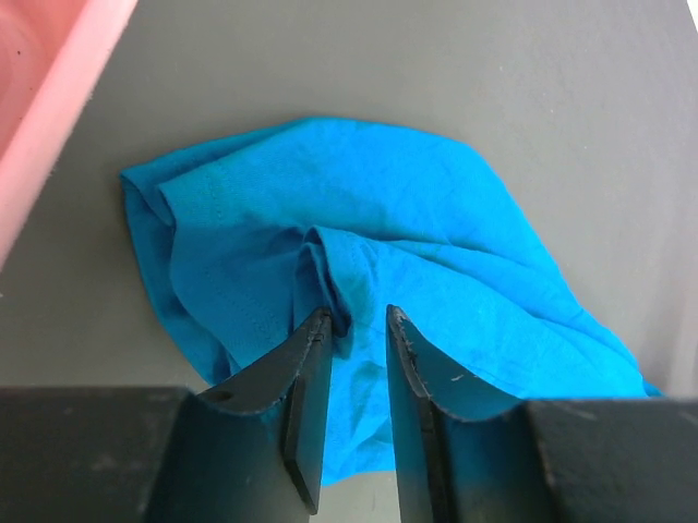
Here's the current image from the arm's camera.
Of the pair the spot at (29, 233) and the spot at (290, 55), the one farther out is the spot at (290, 55).
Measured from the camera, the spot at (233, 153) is 14cm away.
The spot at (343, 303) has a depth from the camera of 16cm.
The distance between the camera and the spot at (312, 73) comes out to 18cm.
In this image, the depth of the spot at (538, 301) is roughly 26cm.
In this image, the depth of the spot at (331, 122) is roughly 17cm.
